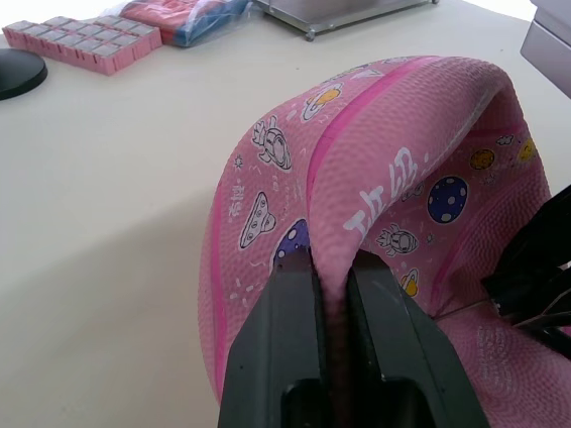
The estimated depth of the spot at pixel (546,68) from the camera is 86 millimeters.
Of the pair the spot at pixel (360,325) and the spot at pixel (214,55), the one farther out is the spot at pixel (214,55).
The depth of the spot at pixel (531,369) is 145 millimeters.
The spot at pixel (426,118) has a depth from the camera of 94 millimeters.
